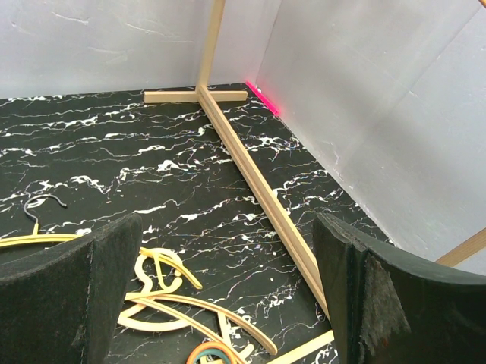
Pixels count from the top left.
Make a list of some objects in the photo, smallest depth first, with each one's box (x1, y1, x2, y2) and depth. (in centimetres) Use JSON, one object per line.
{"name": "wooden frame", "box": [436, 228, 486, 267], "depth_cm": 25.4}
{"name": "wooden frame", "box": [267, 330, 334, 364], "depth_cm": 39.8}
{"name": "yellow clothes hanger", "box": [0, 194, 81, 248], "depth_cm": 40.1}
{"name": "yellow clothes hanger", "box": [140, 247, 203, 290], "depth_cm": 43.1}
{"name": "wooden frame", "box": [144, 0, 329, 318], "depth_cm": 49.2}

